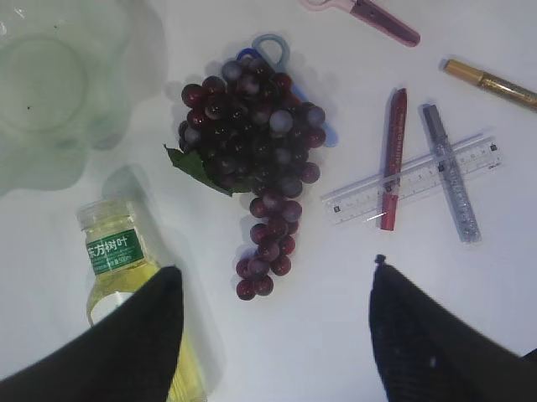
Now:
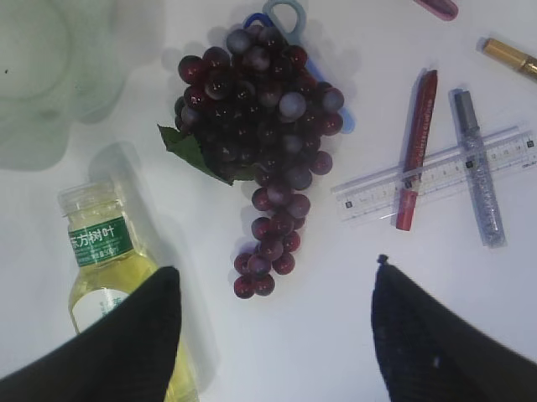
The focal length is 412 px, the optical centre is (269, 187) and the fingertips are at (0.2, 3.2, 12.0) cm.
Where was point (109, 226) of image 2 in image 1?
[122, 237]
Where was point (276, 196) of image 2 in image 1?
[271, 202]
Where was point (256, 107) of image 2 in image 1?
[249, 125]
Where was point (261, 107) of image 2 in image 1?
[254, 125]
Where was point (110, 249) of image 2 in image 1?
[123, 258]
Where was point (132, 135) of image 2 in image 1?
[140, 158]
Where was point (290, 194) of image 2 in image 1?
[283, 201]
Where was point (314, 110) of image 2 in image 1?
[300, 126]
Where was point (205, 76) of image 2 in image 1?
[204, 100]
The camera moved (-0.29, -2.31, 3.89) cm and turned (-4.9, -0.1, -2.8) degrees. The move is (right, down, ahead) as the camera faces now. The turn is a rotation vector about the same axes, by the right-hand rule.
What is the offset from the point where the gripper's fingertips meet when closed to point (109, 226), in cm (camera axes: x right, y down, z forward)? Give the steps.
Match in image 1: (122, 237)
Lens distortion: small
Corrected for the turn = (122, 237) rotated by (4.9, 0.1, 2.8) degrees = (122, 194)
Parallax in y = 194 - 226 = -32 px
Pixels from centre = 194 - 187 = 7 px
Depth = (focal length × move down - pixels from centre × move ahead) / parallax = (412 × (-2.31) - 7 × 3.89) / (-32) = (-951.72 - 27.23) / (-32) = -978.95 / (-32) = 30.6 cm
Right of the camera = (x - centre x) × depth / focal length = (109 - 269) × 30.6 / 412 = -11.9 cm
Down from the camera = (y - centre y) × depth / focal length = (226 - 187) × 30.6 / 412 = 2.9 cm
Offset = (right, down, depth) - fingertips = (-11.9, 2.9, 30.6) - (0.2, 3.2, 12.0) = (-12.1, -0.3, 18.6) cm
Would closing now pinch that exact spot? no
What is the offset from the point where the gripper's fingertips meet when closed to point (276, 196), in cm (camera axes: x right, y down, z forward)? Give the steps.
Match in image 1: (271, 202)
Lens distortion: small
Corrected for the turn = (271, 202) rotated by (4.9, 0.1, 2.8) degrees = (272, 167)
Parallax in y = 167 - 196 = -29 px
Pixels from centre = 167 - 187 = -20 px
Depth = (focal length × move down - pixels from centre × move ahead) / parallax = (412 × (-2.31) - (-20) × 3.89) / (-29) = (-951.72 - (-77.8)) / (-29) = -873.92 / (-29) = 30.1 cm
Right of the camera = (x - centre x) × depth / focal length = (276 - 269) × 30.1 / 412 = 0.5 cm
Down from the camera = (y - centre y) × depth / focal length = (196 - 187) × 30.1 / 412 = 0.7 cm
Offset = (right, down, depth) - fingertips = (0.5, 0.7, 30.1) - (0.2, 3.2, 12.0) = (0.3, -2.5, 18.1) cm
Would closing now pinch that exact spot? no
